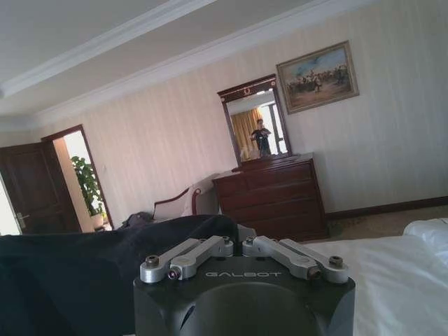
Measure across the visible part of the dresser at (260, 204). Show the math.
Actual size ~ 109.3 cm
Endpoints: (223, 211), (320, 193)
Apparent size = sqrt((320 - 223)**2 + (211 - 193)**2) = 99 px
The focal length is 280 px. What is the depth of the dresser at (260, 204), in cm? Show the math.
Distance = focal length * actual size / apparent size = 280 * 109.3 / 99 = 309.1 cm
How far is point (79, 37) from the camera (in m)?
2.672
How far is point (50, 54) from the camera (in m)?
2.859
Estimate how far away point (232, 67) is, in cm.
340.4
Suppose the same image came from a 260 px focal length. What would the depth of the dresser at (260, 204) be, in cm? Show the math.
Distance = focal length * actual size / apparent size = 260 * 109.3 / 99 = 287.1 cm
